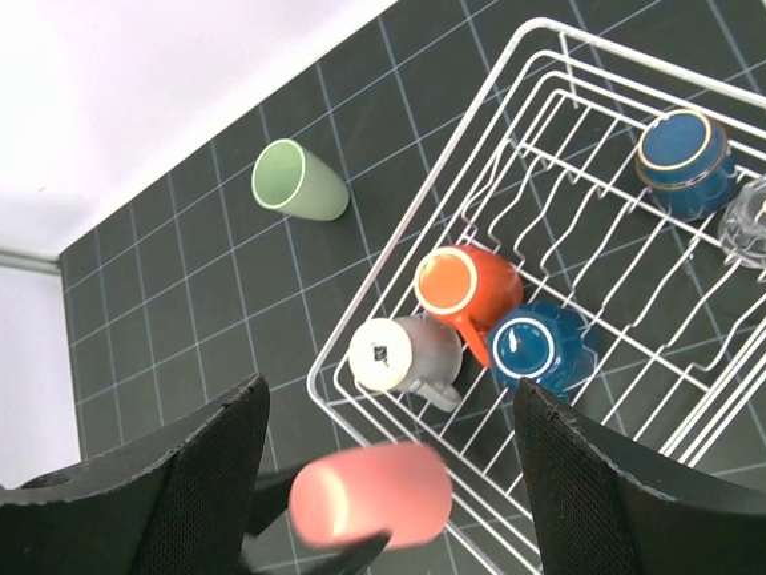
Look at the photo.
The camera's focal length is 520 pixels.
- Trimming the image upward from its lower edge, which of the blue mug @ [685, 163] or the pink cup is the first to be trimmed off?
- The pink cup.
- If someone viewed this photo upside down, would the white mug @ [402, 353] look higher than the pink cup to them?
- No.
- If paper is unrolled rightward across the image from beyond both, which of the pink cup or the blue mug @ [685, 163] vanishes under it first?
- The pink cup.
